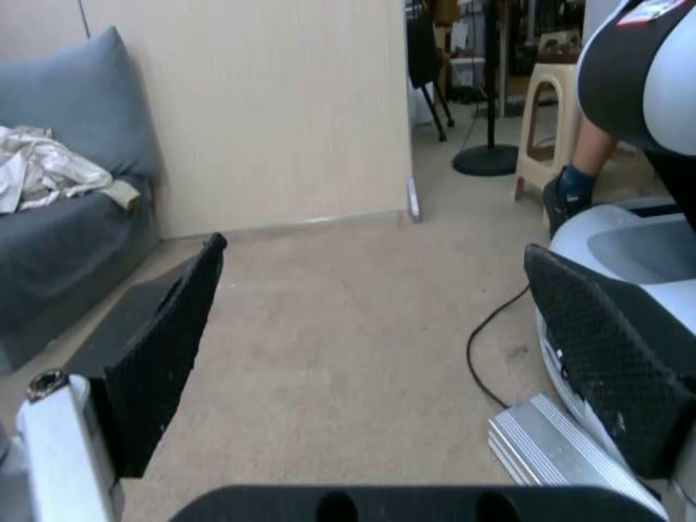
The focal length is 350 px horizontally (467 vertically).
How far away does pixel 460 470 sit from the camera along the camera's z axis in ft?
1.958

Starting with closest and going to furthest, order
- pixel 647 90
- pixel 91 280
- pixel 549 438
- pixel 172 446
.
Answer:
pixel 647 90 → pixel 549 438 → pixel 172 446 → pixel 91 280

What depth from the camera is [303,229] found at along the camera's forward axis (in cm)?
150.8

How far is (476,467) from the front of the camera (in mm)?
594

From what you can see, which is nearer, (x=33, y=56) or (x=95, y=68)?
(x=95, y=68)

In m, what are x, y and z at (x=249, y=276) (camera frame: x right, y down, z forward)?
(-0.346, 0.032, 1.248)

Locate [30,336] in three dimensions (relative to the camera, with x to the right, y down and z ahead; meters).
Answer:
(-0.938, 0.158, 1.036)

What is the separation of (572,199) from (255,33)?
1190 millimetres

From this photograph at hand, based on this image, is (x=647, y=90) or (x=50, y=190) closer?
(x=647, y=90)

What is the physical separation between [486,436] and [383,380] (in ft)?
0.751

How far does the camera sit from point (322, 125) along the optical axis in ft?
4.754

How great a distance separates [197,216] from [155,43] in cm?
55.2

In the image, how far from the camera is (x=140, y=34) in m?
1.398

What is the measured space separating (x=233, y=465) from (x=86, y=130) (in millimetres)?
1275

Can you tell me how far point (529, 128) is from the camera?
135.9 cm

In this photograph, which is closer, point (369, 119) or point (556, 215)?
point (556, 215)

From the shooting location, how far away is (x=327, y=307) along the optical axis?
3.412ft

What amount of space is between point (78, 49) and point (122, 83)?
16.6cm

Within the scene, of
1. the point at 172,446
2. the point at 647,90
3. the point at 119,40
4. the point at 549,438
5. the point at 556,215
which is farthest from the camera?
the point at 119,40

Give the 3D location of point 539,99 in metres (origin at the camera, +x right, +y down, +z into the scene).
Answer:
(0.715, -0.462, 1.302)

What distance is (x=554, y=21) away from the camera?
141.27 inches

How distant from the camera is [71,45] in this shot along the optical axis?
144.7cm

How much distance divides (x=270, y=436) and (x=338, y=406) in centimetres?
14.2
